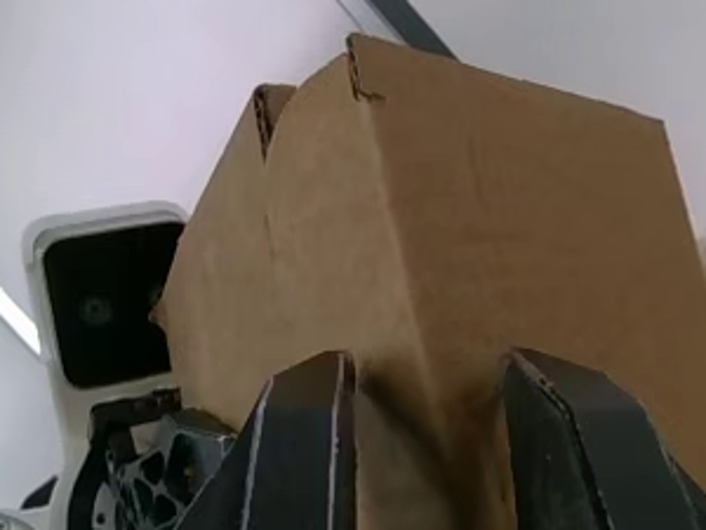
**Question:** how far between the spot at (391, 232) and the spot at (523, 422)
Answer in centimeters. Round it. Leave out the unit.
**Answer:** 3

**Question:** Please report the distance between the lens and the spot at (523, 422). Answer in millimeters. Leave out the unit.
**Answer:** 89

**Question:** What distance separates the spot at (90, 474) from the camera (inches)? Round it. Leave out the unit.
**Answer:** 9

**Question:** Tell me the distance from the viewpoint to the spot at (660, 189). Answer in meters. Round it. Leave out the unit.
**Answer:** 0.15

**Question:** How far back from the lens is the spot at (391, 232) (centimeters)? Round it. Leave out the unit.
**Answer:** 10

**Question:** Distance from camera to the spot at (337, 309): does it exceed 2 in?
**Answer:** Yes.

